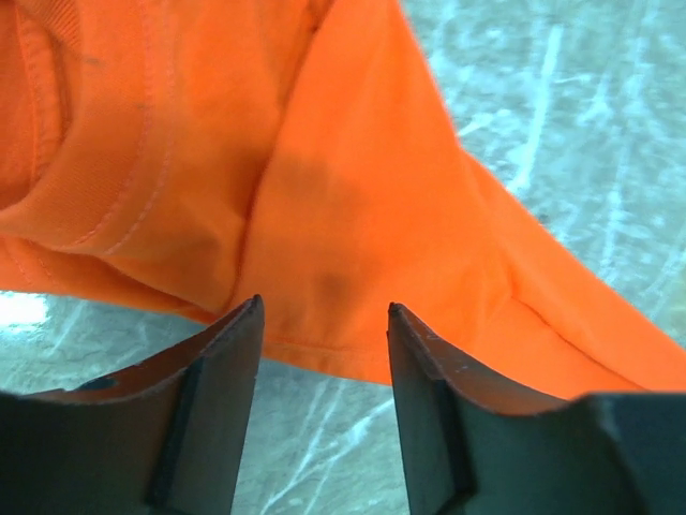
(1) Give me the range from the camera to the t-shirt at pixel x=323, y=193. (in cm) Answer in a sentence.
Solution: Seen from the camera, the t-shirt at pixel x=323, y=193 lies at a depth of 18.2cm.
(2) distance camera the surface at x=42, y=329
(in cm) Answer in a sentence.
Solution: In this image, the depth of the surface at x=42, y=329 is roughly 16.7cm.
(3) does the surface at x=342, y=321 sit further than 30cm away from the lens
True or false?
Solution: False.
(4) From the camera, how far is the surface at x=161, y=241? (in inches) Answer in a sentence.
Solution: The surface at x=161, y=241 has a depth from the camera of 5.8in.
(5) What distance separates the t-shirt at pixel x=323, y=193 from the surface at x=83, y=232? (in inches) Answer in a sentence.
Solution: The real-world distance between the t-shirt at pixel x=323, y=193 and the surface at x=83, y=232 is approximately 3.6in.
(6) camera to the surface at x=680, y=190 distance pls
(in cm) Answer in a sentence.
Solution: The distance between the lens and the surface at x=680, y=190 is 37.6cm.
